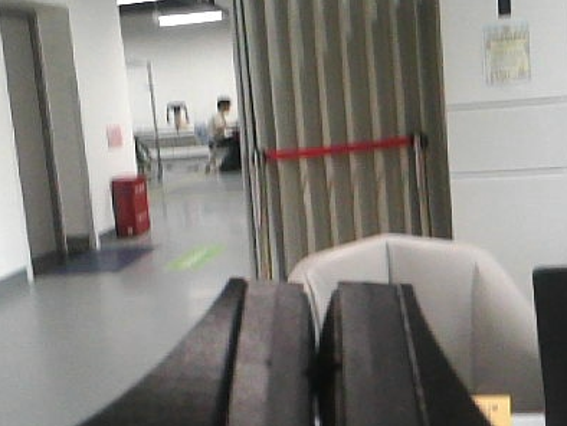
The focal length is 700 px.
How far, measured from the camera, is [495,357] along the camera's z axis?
1.147 meters

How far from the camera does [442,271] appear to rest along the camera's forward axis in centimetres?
121.4

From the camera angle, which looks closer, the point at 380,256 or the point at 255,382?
the point at 255,382

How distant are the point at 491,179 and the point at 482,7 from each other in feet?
2.655

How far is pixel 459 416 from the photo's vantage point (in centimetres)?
8.5

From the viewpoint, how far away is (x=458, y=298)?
1194mm

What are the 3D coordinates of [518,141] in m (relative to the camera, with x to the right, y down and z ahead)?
(1.113, -0.336, 3.281)

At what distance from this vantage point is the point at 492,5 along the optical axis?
318.6 centimetres

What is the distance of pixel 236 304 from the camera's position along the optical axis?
0.109m

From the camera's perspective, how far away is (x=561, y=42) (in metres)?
3.144

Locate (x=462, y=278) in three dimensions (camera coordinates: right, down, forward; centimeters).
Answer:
(30.6, 11.2, 120.1)

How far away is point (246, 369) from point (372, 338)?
18 millimetres

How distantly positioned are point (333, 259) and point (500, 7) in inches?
93.11

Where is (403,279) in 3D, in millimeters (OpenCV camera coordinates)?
(211, 117, 1236)

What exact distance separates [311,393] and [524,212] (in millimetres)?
3454

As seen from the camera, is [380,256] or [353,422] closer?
[353,422]

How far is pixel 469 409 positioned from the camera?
0.283 feet

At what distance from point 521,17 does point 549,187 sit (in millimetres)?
805

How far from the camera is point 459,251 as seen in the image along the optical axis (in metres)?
1.232
